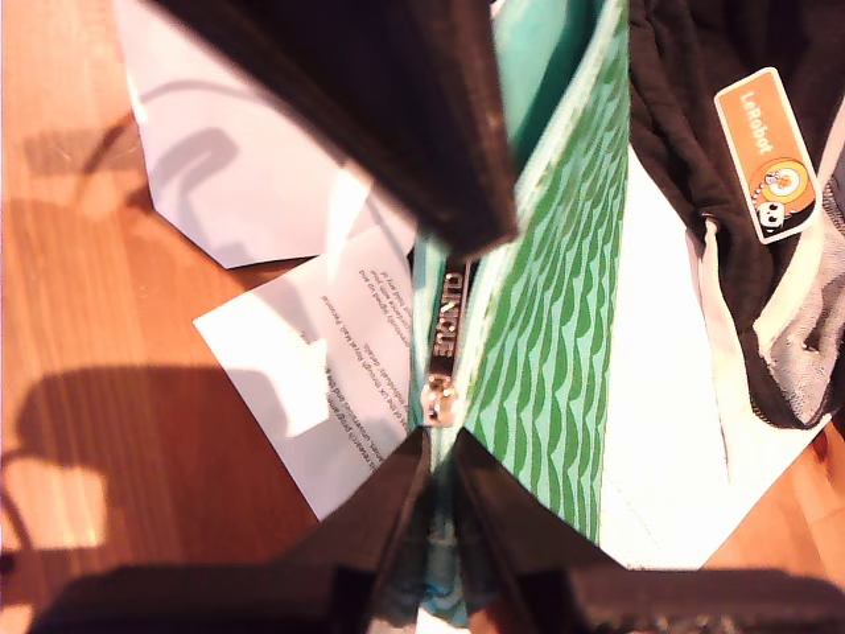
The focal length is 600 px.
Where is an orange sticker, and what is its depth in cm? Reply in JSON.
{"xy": [767, 152], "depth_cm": 34.4}
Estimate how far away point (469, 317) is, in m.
0.126
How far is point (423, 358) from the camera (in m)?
0.126
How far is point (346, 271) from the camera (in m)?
0.261
